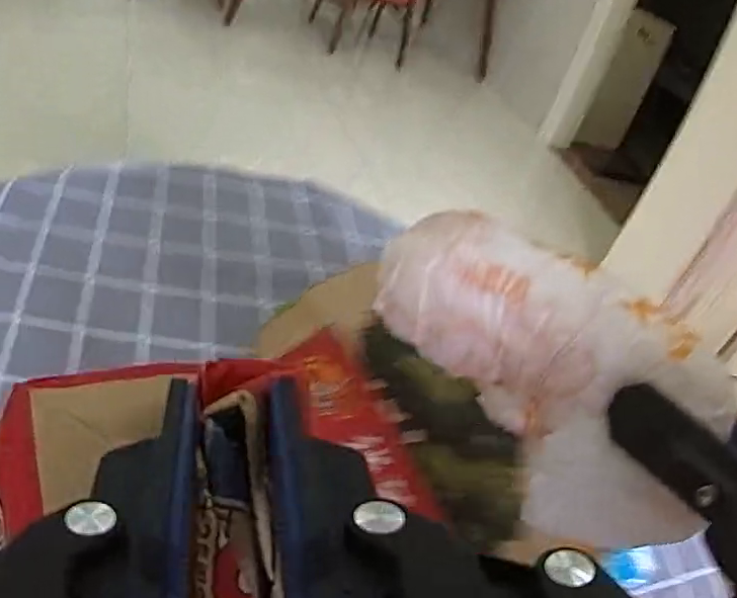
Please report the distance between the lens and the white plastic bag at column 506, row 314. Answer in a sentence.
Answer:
I'd say 17.9 centimeters.
